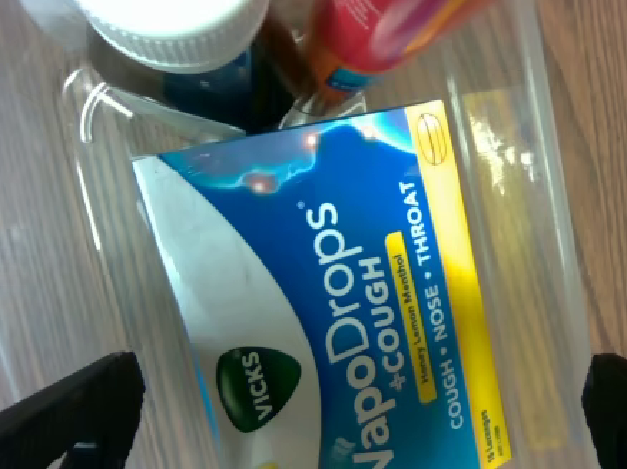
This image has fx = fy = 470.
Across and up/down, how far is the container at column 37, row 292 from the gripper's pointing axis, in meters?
0.116 meters left and 0.026 meters down.
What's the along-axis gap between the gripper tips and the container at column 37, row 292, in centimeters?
Around 6.7 centimeters.
